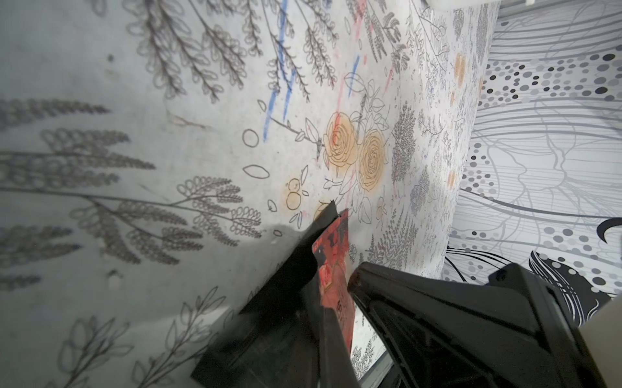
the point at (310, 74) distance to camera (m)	0.092
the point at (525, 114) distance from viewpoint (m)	0.537
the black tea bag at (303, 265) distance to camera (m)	0.109
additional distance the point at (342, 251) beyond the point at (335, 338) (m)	0.059
